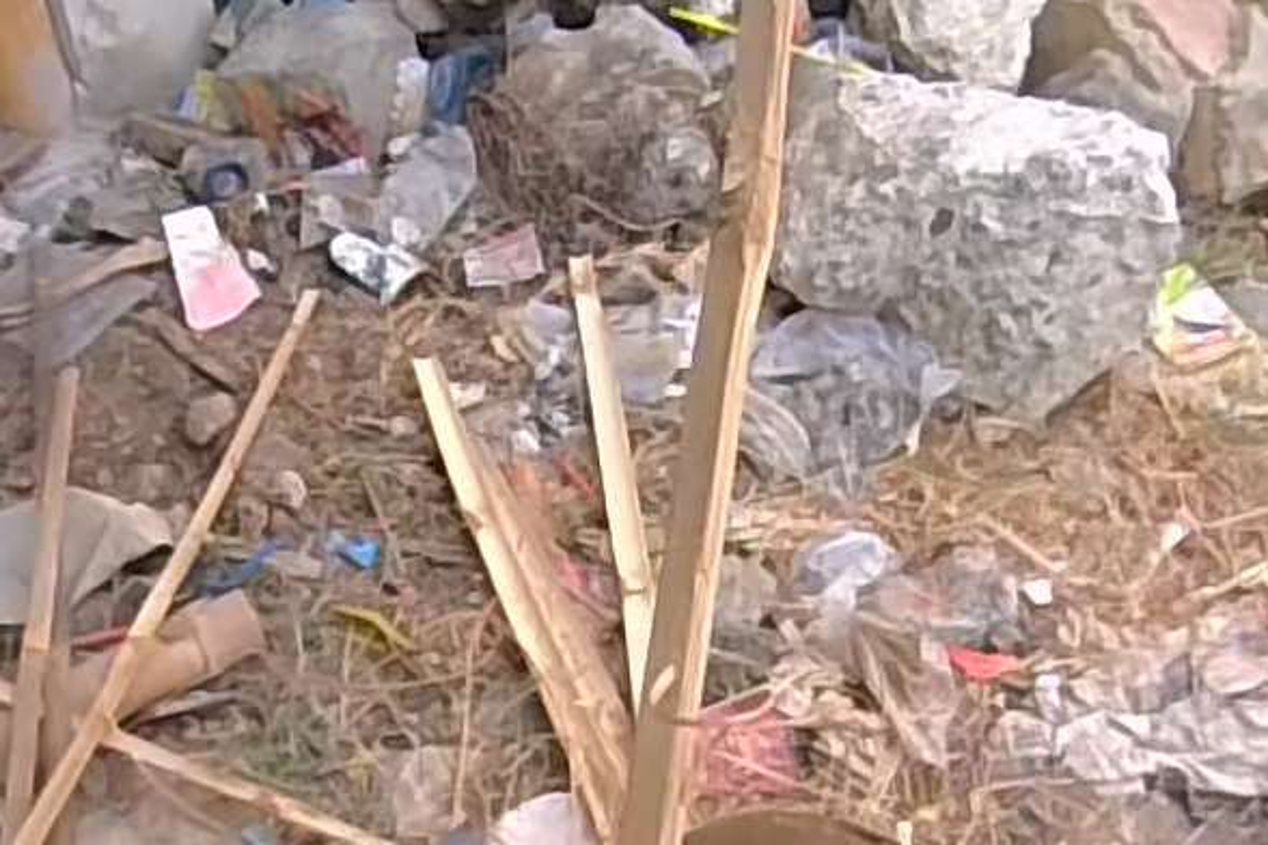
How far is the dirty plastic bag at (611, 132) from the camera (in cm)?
137.1
